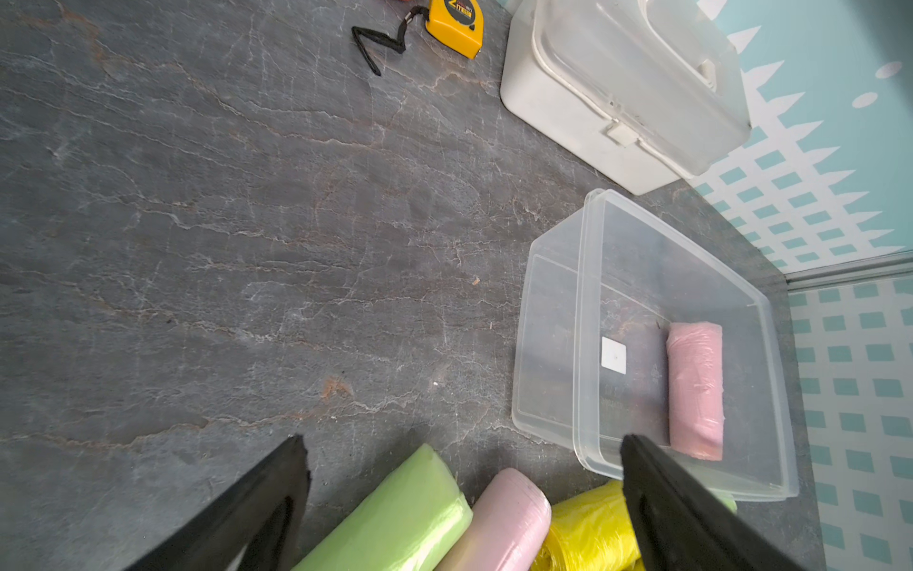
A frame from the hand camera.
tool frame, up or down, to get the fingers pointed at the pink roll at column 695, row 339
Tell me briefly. Go down.
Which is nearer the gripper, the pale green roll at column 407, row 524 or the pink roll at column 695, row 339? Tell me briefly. The pale green roll.
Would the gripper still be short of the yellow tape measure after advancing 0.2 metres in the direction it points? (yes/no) Yes
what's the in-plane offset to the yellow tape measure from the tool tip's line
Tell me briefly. 0.006 metres left and 0.155 metres up should do it.
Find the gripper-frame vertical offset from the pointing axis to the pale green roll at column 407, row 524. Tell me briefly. Go 0.119 metres down.
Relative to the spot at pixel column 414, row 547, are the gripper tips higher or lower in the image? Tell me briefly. In the image, the gripper tips appear higher than the spot at pixel column 414, row 547.
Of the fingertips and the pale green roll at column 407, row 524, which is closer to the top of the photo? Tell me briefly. The fingertips are nearer the top of the photo than the pale green roll at column 407, row 524.
